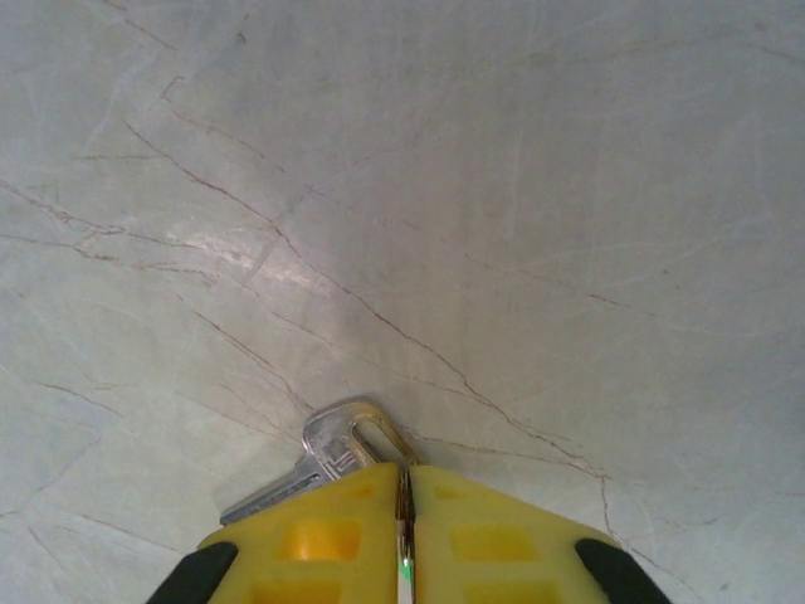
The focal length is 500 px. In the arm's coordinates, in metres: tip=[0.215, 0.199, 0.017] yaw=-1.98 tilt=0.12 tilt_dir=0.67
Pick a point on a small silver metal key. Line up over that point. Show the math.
Small silver metal key: pixel (330, 451)
Going straight down, the gripper lands at: (408, 463)
Offset right in the picture ≈ -0.016 m
Offset up in the picture ≈ 0.003 m
Picture right, in the arm's axes = (cos(yaw), sin(yaw)) = (cos(-1.98), sin(-1.98)) = (-0.398, -0.917)
Picture up, in the arm's axes = (-sin(yaw), cos(yaw)) = (0.917, -0.398)
Move = offset right × picture right + offset up × picture up = -0.016 × (-0.398, -0.917) + 0.003 × (0.917, -0.398) = (0.009, 0.013) m
Goal = tip + move = (0.215, 0.199) + (0.009, 0.013) = (0.224, 0.212) m
Length of the move = √(0.009² + 0.013²) = 0.016 m
Lined up before moving (within 0.02 m)? 0.016 < 0.02, so yes
